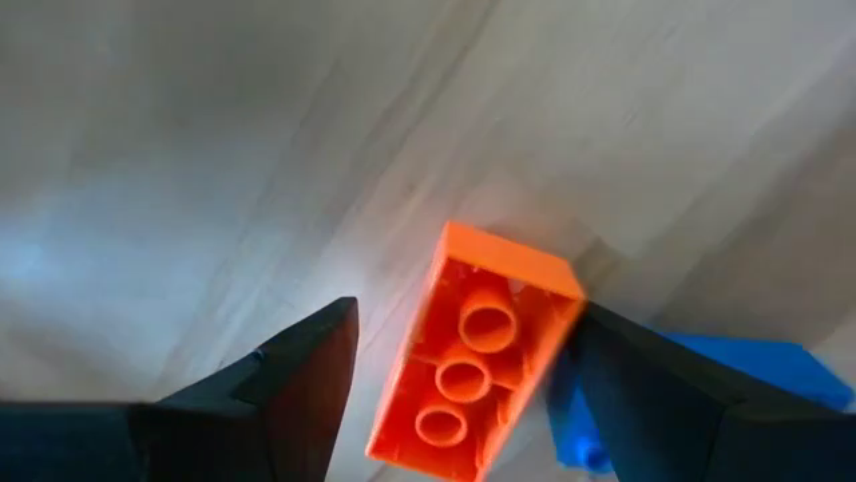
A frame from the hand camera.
### If a reach ended at the blue brick at [769, 360] instead of the orange brick at [476, 355], which way must the arm go to fix it, left or right? Answer in JSON.
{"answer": "left"}

### Suppose I mirror this picture across its horizontal axis. Would the blue brick at [769, 360] then appear on the left or right? Answer in JSON.
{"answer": "right"}

